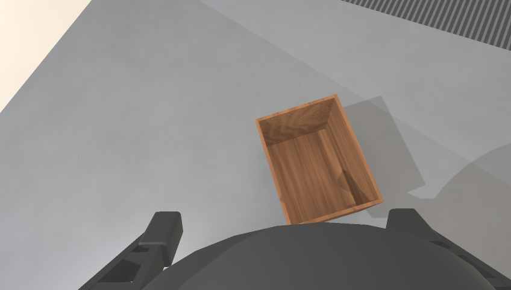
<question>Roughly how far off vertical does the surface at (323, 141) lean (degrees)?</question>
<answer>90</answer>
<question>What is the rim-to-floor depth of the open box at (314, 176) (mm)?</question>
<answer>55</answer>
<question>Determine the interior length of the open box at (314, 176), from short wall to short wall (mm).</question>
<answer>69</answer>
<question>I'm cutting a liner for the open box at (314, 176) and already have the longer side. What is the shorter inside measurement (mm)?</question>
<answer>52</answer>
